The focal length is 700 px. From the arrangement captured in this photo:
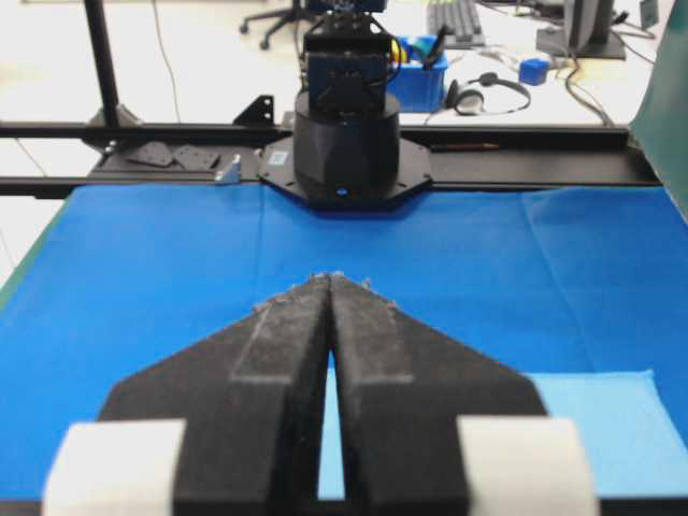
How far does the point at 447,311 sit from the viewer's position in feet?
1.95

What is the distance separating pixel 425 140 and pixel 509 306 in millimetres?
336

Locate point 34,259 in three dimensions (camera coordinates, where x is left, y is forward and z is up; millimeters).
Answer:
(289, 663, 8)

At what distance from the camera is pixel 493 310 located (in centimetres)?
59.8

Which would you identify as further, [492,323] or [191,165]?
[191,165]

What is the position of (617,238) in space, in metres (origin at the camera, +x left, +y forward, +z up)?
(-0.279, 0.702, 0.030)

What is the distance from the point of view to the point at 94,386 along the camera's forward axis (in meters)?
0.52

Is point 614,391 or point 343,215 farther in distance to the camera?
point 343,215

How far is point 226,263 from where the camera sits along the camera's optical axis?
0.66 metres

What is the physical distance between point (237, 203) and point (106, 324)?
0.745 ft

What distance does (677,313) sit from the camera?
59.7 centimetres

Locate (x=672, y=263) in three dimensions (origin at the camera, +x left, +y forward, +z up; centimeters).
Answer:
(-31.6, 66.2, 0.4)

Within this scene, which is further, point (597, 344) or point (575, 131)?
point (575, 131)

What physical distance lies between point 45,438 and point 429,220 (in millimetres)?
419

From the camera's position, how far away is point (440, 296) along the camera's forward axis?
0.61 m

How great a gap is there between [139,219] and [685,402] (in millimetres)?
531

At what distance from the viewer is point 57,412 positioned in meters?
0.50

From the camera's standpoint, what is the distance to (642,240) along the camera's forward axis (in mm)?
698

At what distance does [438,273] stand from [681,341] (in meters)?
0.21

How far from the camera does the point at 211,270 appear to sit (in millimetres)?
649

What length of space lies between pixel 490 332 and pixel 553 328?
5.3 centimetres
